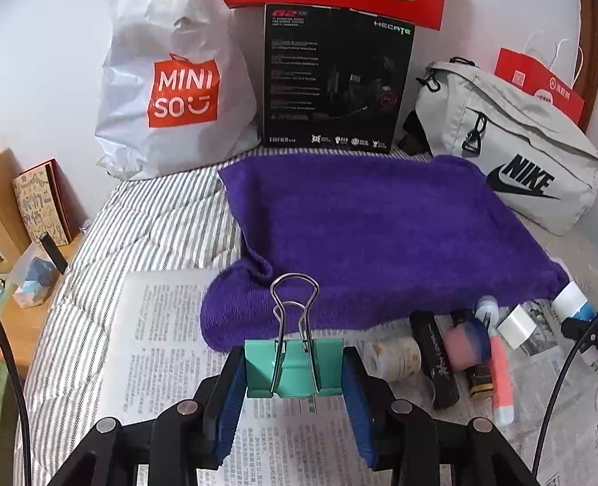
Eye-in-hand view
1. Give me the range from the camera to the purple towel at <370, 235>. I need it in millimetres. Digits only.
273
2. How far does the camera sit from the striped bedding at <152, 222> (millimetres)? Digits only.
290
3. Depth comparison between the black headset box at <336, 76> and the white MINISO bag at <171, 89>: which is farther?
black headset box
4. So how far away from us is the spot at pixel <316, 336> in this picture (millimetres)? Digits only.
192
